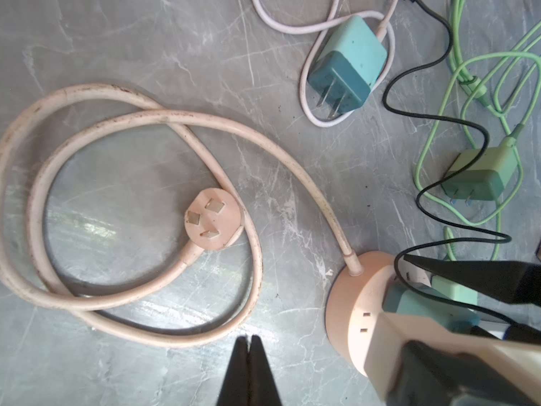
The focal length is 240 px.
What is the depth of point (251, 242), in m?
0.17
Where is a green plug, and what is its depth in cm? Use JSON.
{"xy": [481, 182], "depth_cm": 22.1}
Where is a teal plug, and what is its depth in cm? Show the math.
Pixel: (352, 59)
Edge pixels: (321, 53), (373, 83)
Size in pixels = √((373 − 321)² + (83 − 53)²) = 60 px
Real size ≈ 4.3 cm
Distance = focal length × real size / size in pixels = 240 × 4.3 / 60 = 17.2 cm
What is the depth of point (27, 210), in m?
0.13
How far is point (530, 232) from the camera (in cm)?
33.4
